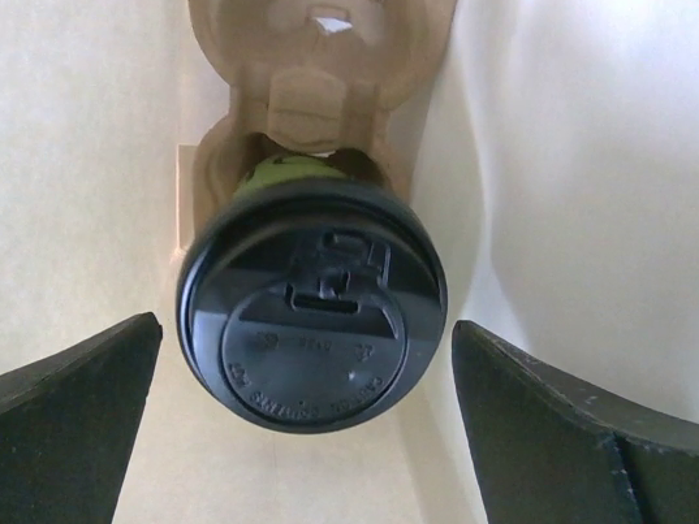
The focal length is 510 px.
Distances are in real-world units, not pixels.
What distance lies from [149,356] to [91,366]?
0.117 feet

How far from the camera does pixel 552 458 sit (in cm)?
8.7

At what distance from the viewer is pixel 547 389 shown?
0.095 meters

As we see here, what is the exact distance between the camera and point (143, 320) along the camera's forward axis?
13.8 centimetres

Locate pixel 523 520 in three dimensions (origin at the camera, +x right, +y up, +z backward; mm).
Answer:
(33, -50, -98)

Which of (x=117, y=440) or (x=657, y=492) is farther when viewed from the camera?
(x=117, y=440)

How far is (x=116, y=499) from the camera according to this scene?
0.118 metres

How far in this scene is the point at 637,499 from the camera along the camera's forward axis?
64 millimetres

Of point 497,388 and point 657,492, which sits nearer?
point 657,492

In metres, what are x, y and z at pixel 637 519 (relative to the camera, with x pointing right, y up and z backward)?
(0.036, -0.032, -0.064)

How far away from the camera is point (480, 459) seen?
124mm

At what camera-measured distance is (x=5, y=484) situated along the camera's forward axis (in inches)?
3.01

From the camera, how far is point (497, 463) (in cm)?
11.2

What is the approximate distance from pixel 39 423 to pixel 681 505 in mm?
95

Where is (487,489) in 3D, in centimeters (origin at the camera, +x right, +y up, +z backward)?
(3.2, -5.3, -11.9)

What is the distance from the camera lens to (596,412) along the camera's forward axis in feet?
0.275

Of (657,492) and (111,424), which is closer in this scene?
(657,492)

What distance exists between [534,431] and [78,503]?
0.299ft

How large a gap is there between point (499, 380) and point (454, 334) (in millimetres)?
40

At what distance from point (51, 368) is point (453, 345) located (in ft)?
0.342
